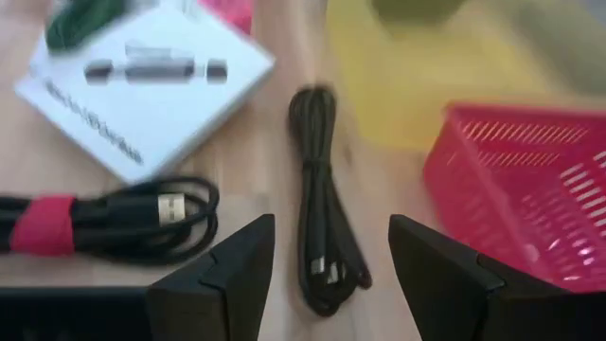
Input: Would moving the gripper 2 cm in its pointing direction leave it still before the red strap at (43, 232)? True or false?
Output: false
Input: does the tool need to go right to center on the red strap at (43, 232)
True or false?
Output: false
